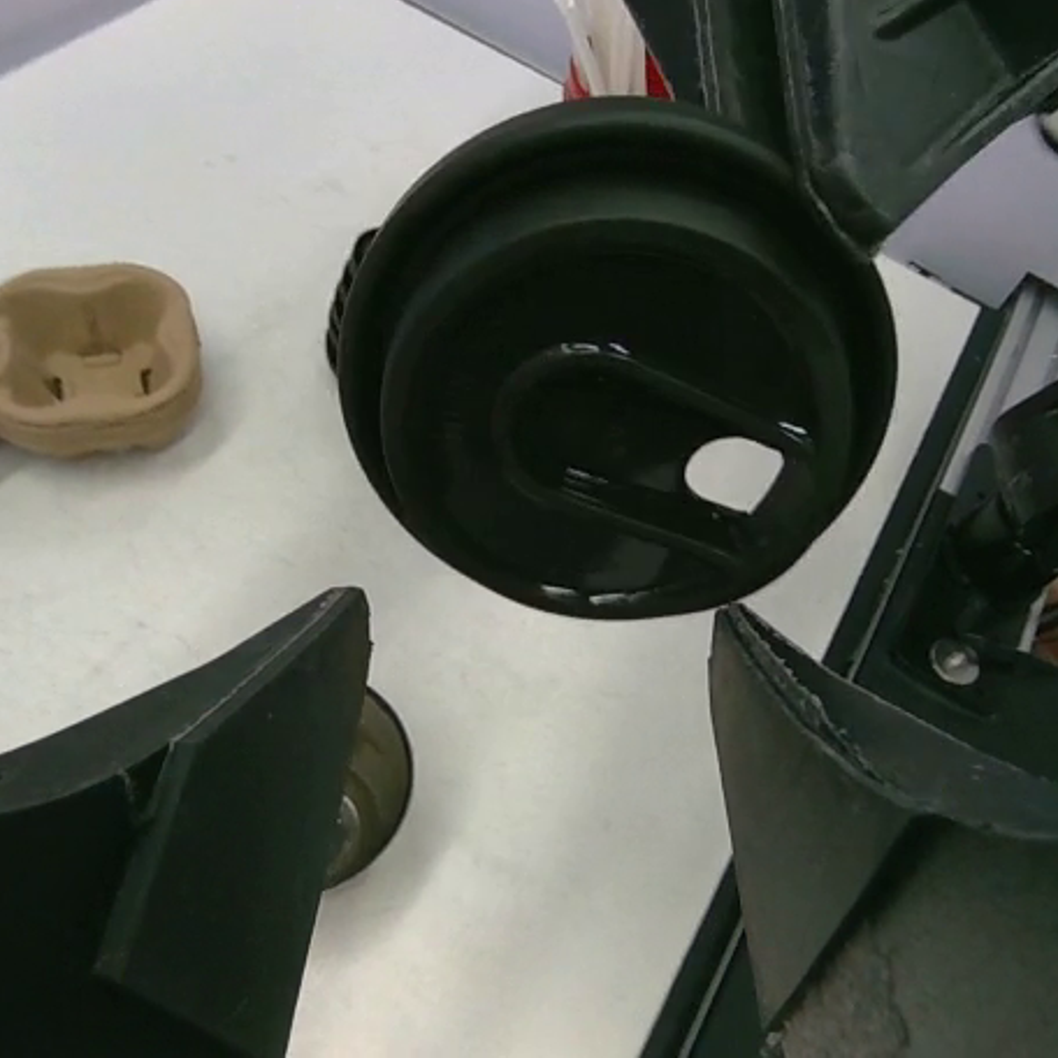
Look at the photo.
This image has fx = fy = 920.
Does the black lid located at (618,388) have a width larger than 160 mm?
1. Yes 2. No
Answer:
2.
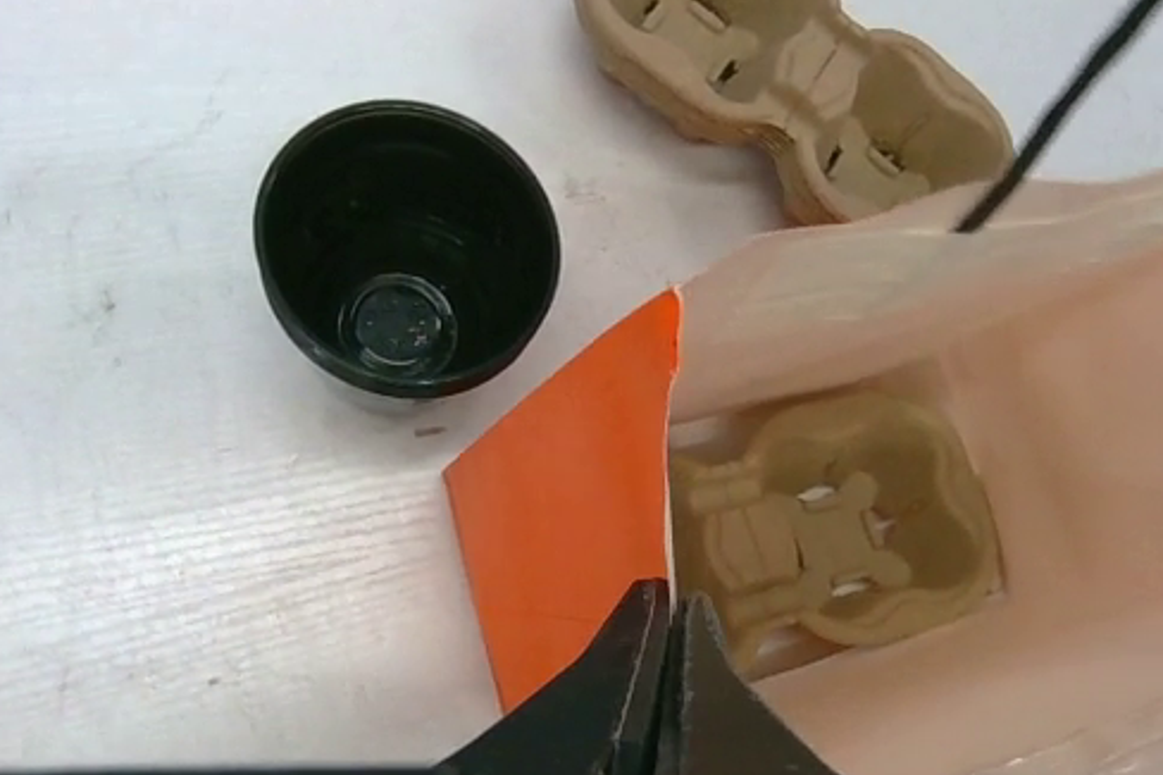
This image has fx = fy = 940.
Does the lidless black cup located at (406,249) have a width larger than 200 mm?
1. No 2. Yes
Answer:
1.
